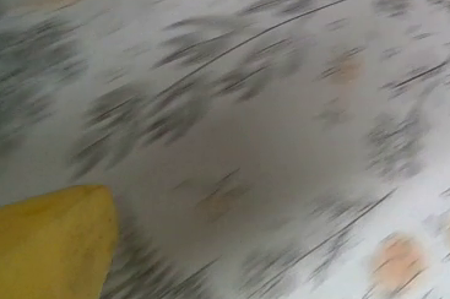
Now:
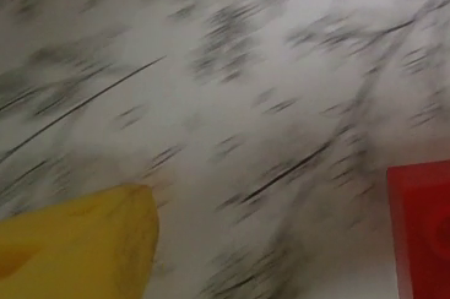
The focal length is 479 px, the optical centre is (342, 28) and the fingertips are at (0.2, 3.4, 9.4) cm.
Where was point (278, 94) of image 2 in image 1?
[421, 29]
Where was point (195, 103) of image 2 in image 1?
[374, 24]
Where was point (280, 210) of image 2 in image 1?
[415, 96]
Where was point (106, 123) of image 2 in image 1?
[324, 25]
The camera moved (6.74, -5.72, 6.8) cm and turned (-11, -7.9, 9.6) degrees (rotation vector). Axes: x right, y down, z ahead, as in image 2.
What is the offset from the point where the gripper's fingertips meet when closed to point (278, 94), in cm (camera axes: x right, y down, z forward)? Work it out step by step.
In image 1: (421, 29)
Lens distortion: small
Without the rotation = (421, 29) rotated by (11, 7.9, -9.6) degrees = (484, -85)
Shift in x = 484 − 278 = 206 px
Pixels from centre = 484 − 342 = 142 px
Depth = (focal length × move right − pixels from centre × move ahead) ÷ shift = (479 × 6.74 − 142 × 6.8) ÷ 206 = (3228.46 − 965.6) ÷ 206 = 2262.86 ÷ 206 = 11.0 cm
Right of the camera = (x − centre x) × depth ÷ focal length = (278 − 342) × 11.0 ÷ 479 = -1.5 cm
Down from the camera = (y − centre y) × depth ÷ focal length = (94 − 28) × 11.0 ÷ 479 = 1.5 cm
Offset = (right, down, depth) − fingertips = (-1.5, 1.5, 11.0) − (0.2, 3.4, 9.4) = (-1.7, -1.9, 1.6) cm
Between the fingers? no
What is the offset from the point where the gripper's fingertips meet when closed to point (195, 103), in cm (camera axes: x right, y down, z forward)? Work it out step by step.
In image 1: (374, 24)
Lens distortion: small
Without the rotation = (374, 24) rotated by (11, 7.9, -9.6) degrees = (434, -81)
Shift in x = 434 − 195 = 239 px
Pixels from centre = 434 − 342 = 92 px
Depth = (focal length × move right − pixels from centre × move ahead) ÷ shift = (479 × 6.74 − 92 × 6.8) ÷ 239 = (3228.46 − 625.6) ÷ 239 = 2602.86 ÷ 239 = 10.9 cm
Right of the camera = (x − centre x) × depth ÷ focal length = (195 − 342) × 10.9 ÷ 479 = -3.3 cm
Down from the camera = (y − centre y) × depth ÷ focal length = (103 − 28) × 10.9 ÷ 479 = 1.7 cm
Offset = (right, down, depth) − fingertips = (-3.3, 1.7, 10.9) − (0.2, 3.4, 9.4) = (-3.5, -1.7, 1.5) cm
Between the fingers? no
